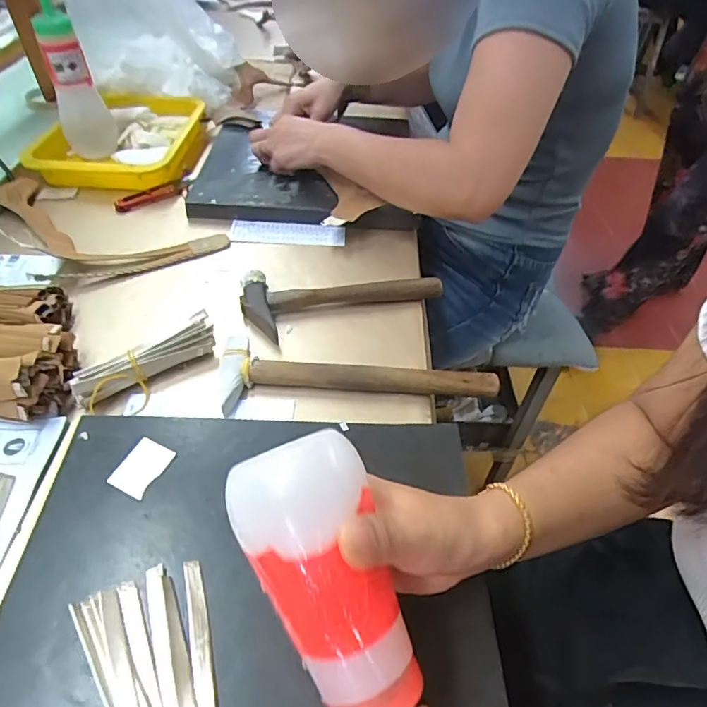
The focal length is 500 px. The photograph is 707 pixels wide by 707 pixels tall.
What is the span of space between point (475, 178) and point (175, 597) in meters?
0.435

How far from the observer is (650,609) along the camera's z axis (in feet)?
1.240

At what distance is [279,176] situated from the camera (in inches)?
26.64

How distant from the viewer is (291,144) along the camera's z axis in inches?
24.79

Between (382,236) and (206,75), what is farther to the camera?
(206,75)

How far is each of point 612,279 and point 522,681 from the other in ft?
4.177

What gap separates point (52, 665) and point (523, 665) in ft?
1.059

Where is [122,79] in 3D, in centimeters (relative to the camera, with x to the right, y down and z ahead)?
(-37.0, -43.9, 80.3)

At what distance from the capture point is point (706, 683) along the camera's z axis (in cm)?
29.9

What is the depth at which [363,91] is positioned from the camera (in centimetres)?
77.2

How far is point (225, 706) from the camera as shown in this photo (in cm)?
27.4

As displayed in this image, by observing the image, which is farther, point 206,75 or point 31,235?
point 206,75

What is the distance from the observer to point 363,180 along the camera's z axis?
0.561 meters

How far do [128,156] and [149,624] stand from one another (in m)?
0.658

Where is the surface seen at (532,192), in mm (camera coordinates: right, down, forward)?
(228, -205, 638)

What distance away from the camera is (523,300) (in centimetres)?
75.4

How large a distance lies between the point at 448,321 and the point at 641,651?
0.454m

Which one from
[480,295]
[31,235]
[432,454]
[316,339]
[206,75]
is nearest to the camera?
[432,454]

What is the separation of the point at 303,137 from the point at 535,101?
0.912 ft

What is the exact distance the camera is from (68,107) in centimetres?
68.7

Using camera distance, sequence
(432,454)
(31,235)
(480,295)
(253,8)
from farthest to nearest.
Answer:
(253,8), (480,295), (31,235), (432,454)

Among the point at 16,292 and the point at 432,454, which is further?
the point at 16,292

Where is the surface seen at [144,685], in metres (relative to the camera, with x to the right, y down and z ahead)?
(-0.114, 0.182, 0.274)
